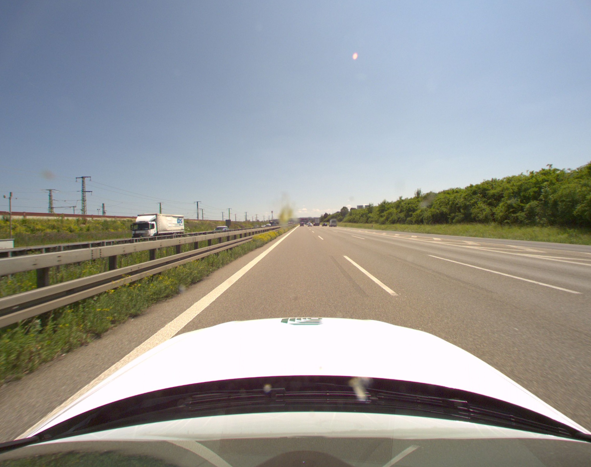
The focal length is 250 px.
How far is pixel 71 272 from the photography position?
5.16 meters

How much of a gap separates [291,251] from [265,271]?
5658 mm

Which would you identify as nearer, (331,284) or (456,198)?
(331,284)

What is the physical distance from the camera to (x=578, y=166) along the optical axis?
78.8 feet

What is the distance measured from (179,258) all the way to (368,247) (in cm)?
1092

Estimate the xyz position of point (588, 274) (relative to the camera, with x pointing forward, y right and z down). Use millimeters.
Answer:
(6670, 7763, 1072)

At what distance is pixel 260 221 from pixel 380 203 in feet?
182

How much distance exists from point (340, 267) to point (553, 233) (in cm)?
2198

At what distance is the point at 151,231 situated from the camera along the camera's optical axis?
106ft

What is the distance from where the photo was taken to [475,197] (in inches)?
1285

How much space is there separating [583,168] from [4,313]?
3578cm

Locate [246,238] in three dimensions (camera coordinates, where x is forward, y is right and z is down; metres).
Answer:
(15.50, -2.97, 0.29)

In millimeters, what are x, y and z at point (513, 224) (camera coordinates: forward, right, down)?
(24640, 21465, -884)

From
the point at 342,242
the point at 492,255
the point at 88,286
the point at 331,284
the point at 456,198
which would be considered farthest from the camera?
the point at 456,198

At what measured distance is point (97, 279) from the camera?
417 centimetres

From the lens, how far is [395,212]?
59748 millimetres

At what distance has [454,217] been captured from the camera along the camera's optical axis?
36.7 meters

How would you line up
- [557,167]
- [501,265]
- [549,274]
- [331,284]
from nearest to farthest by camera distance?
[331,284] → [549,274] → [501,265] → [557,167]

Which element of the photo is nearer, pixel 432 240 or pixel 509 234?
pixel 432 240

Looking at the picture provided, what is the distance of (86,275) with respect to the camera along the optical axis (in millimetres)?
4796

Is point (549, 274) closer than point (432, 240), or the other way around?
point (549, 274)

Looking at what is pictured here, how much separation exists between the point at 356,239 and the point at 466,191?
1059 inches

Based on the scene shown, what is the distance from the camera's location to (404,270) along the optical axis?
7662 mm
